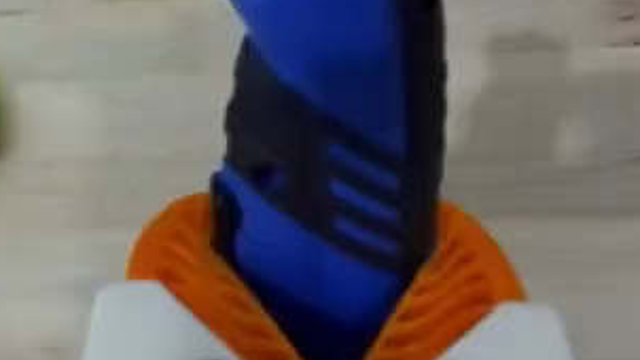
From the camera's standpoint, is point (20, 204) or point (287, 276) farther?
point (20, 204)

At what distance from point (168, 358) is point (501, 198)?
32.4 centimetres

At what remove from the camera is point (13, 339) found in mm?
483

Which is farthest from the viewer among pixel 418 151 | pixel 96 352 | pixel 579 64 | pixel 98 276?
pixel 98 276

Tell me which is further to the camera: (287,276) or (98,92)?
(98,92)

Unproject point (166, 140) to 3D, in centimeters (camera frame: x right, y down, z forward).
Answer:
(-9.4, -2.4, 47.3)

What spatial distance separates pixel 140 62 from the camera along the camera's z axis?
47.9cm

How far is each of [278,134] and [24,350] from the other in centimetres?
37.7

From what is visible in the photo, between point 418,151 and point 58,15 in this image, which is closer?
point 418,151

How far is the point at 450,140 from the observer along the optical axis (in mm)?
445

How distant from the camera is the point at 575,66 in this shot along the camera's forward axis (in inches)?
17.16

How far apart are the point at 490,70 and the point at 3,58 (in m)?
0.303

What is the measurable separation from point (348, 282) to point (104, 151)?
13.46 inches

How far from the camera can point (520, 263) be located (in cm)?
43.5

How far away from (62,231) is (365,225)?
0.357 m

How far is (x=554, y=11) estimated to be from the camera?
0.439 meters

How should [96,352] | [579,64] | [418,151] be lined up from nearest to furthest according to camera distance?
[96,352] → [418,151] → [579,64]

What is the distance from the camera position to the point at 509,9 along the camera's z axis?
1.455 ft

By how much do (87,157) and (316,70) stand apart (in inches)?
13.72

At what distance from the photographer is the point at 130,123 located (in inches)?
18.81

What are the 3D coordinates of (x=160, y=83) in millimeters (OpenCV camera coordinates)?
(-98, -59, 476)

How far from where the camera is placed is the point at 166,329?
5.96 inches

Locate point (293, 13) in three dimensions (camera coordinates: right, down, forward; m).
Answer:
(-0.006, -0.035, 0.163)
